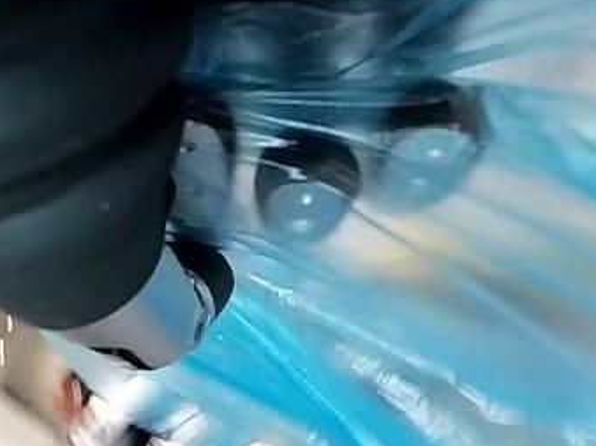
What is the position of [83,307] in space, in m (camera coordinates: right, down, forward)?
(-0.037, 0.015, 0.091)

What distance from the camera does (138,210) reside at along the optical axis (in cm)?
8.3

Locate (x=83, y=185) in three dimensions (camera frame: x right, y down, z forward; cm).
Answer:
(-3.0, -0.5, 7.1)

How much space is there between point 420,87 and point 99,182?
0.060m

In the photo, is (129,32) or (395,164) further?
(395,164)

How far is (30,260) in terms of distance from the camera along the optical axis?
81 millimetres

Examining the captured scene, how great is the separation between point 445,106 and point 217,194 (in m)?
0.048

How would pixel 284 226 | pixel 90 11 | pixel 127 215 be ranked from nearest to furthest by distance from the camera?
pixel 90 11, pixel 127 215, pixel 284 226

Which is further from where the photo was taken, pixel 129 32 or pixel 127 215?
pixel 127 215

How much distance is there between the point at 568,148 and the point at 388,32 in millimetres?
84

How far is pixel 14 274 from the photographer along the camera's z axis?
3.13 inches

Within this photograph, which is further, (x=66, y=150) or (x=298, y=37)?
(x=298, y=37)

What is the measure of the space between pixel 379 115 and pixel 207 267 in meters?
0.052

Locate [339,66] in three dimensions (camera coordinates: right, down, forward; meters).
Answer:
(0.007, -0.027, 0.093)

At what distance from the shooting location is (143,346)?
99 millimetres

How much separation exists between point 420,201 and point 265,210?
32mm

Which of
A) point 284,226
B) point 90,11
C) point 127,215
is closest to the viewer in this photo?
point 90,11

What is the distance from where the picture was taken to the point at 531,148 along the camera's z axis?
0.151 meters

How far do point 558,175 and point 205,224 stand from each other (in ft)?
0.327

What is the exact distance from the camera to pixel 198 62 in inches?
3.40

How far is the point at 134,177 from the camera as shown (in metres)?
0.068

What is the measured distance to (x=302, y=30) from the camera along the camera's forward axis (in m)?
0.088

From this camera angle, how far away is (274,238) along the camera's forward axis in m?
0.120
